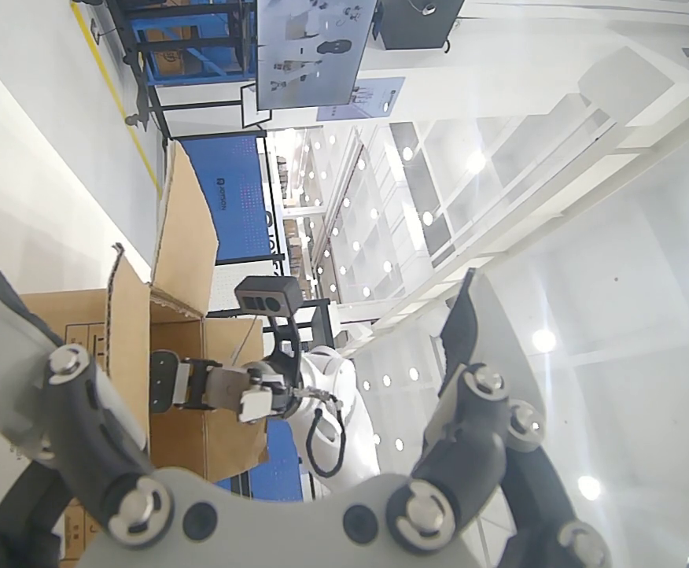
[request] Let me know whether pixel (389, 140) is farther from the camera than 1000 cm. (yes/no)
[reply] No.
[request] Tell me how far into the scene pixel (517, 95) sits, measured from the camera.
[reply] 384.7 cm.
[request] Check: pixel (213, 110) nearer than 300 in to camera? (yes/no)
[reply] Yes.
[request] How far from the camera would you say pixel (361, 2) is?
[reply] 237.6 cm.
